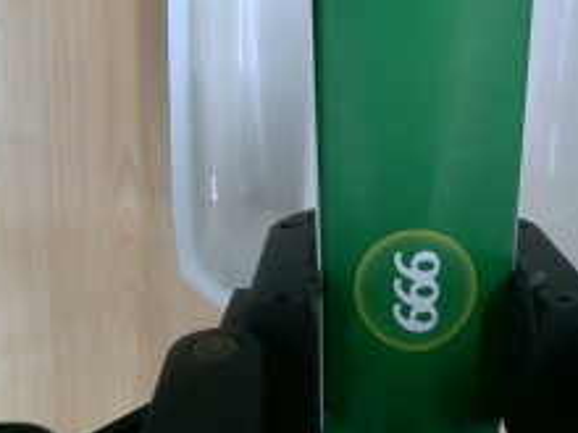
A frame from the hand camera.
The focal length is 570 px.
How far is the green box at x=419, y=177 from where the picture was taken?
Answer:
0.079 m.
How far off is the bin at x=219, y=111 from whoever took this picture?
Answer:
0.331 m.
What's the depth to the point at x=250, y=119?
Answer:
0.333 m.
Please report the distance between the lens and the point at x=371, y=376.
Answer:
0.085 m.
